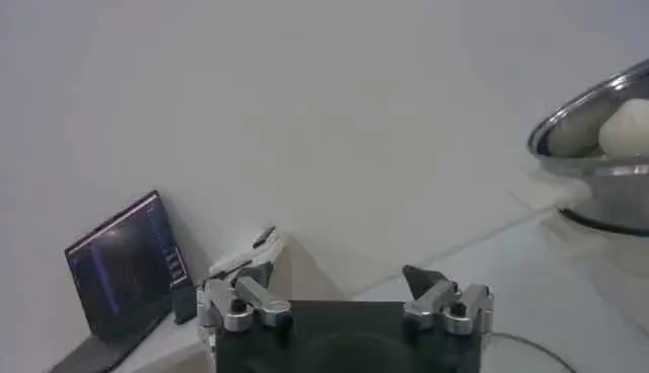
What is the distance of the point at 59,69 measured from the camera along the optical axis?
30.32 inches

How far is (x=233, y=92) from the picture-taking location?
70.8 cm

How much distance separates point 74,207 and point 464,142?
96.0 centimetres

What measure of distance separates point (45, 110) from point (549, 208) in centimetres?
103.4

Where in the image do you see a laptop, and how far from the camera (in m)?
(127, 266), 0.825 m

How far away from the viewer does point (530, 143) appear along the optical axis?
15.09 inches

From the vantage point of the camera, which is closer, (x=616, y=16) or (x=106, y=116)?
(x=616, y=16)

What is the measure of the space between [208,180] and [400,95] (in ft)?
1.520

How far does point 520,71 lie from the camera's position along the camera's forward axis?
0.592 m

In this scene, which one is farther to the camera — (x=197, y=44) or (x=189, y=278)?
(x=189, y=278)

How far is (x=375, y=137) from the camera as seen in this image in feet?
2.218

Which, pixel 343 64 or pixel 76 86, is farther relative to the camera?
pixel 76 86

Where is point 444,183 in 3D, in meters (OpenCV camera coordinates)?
(0.247, -0.006, 0.674)

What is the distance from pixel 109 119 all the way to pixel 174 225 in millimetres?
293

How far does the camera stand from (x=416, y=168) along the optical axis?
26.66 inches

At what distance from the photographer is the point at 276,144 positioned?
721 millimetres

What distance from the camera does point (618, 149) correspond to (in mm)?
380

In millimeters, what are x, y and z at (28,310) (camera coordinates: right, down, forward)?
(-885, 373, 1003)
